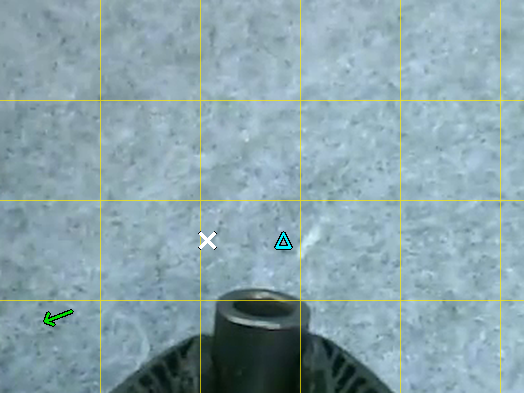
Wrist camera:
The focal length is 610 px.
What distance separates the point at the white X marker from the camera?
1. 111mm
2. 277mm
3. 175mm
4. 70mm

3

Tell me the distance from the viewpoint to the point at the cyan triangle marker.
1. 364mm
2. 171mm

2

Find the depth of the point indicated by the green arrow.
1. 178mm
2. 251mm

1

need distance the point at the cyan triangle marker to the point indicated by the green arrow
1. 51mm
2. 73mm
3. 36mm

2

